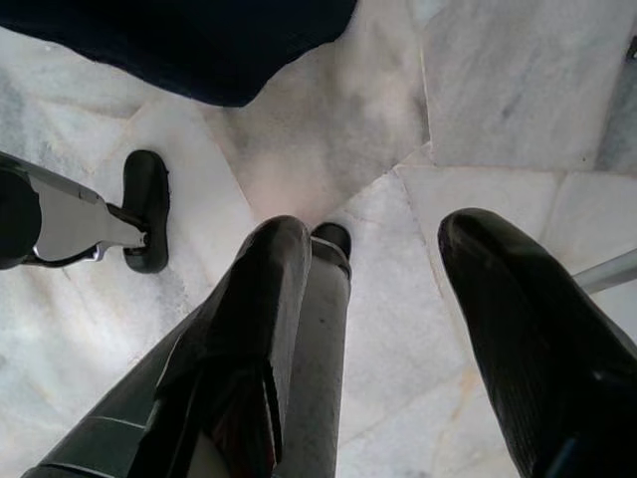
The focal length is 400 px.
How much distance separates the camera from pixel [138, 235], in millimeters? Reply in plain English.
Roughly 591 millimetres from the viewpoint.
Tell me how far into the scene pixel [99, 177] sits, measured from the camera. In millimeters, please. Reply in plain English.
I'd say 650 millimetres.
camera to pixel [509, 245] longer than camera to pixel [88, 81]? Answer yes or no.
no
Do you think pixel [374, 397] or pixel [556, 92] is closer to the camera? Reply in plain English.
Going with pixel [556, 92].
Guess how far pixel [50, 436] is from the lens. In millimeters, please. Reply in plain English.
It's 732 millimetres away.
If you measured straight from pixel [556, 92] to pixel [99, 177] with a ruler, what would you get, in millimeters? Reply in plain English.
That's roughly 703 millimetres.
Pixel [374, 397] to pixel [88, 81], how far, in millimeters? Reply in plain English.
Best guess: 677 millimetres.
